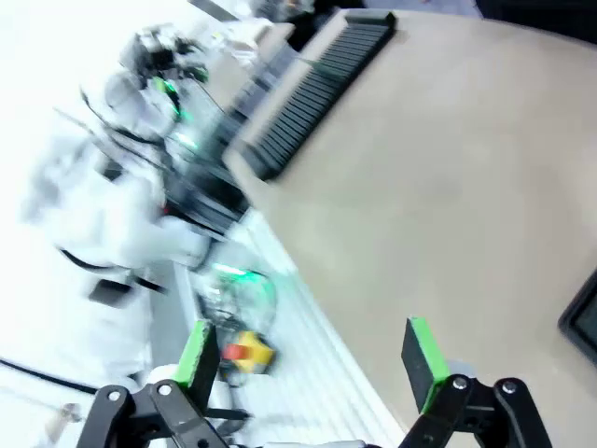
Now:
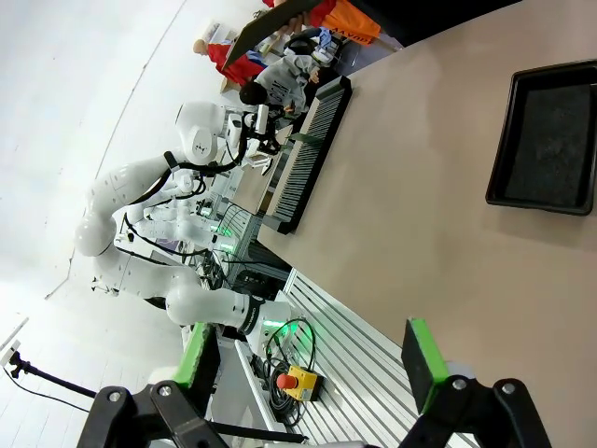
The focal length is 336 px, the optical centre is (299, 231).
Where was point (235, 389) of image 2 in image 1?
[177, 322]
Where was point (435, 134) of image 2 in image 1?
[511, 166]
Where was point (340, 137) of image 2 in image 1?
[365, 85]
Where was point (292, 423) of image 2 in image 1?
[236, 383]
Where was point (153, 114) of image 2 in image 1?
out of view
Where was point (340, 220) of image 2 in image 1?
[346, 203]
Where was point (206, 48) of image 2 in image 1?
out of view
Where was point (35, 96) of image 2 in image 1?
out of view
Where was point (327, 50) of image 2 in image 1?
out of view
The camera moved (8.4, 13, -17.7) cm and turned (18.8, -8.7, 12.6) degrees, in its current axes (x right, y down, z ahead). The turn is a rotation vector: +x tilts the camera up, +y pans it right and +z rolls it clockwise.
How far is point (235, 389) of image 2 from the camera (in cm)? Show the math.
In image 1: (177, 322)
Lens distortion: too large to triangulate
Depth ≈ 111.4 cm
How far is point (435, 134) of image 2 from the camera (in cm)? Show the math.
In image 1: (511, 166)
Lens distortion: too large to triangulate
Depth ≈ 51.2 cm
